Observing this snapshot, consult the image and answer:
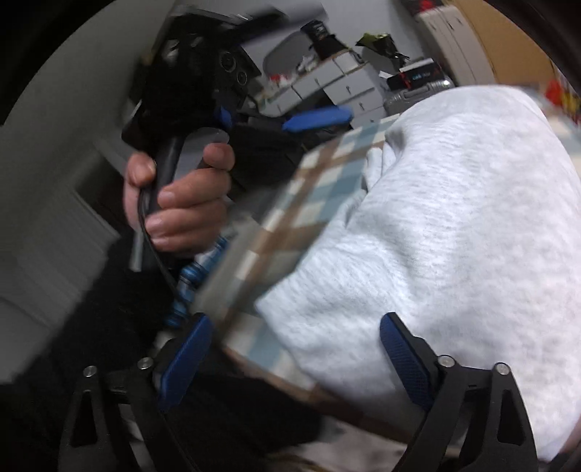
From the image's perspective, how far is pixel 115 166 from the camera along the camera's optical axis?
2.081 metres

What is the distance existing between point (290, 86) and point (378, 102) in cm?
64.0

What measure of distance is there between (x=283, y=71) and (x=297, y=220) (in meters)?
1.853

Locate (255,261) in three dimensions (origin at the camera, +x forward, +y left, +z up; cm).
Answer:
(46.2, 8.7, -2.1)

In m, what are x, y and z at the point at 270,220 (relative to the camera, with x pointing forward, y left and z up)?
(0.545, 0.064, 0.074)

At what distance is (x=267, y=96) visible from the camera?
1500 millimetres

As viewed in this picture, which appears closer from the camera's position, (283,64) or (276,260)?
(276,260)

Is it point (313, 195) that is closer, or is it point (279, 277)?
point (279, 277)

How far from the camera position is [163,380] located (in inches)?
2.44

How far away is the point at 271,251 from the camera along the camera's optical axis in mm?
448

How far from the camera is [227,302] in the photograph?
418 millimetres

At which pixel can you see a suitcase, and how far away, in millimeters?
[418, 94], 831 millimeters

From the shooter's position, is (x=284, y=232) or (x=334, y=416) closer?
(x=334, y=416)

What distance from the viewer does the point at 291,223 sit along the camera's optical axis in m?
0.473

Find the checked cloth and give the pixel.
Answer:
(291, 203)

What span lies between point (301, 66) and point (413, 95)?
0.913 meters

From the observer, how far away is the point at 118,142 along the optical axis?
2.052 meters

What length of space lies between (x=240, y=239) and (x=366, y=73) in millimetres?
1382

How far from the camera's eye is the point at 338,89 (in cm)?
122.1
